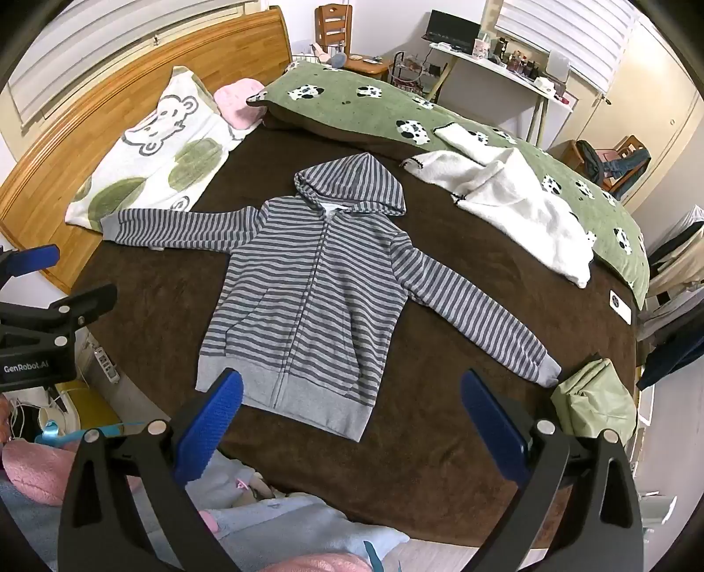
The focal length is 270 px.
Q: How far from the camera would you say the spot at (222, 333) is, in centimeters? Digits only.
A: 54.6
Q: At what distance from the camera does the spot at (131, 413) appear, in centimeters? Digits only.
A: 45.8
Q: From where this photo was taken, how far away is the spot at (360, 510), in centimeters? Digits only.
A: 41.0
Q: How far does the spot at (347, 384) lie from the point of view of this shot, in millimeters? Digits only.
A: 528
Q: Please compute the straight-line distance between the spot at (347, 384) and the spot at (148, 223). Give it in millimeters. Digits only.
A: 727
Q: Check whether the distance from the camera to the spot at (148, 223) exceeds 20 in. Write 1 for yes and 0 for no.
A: 1
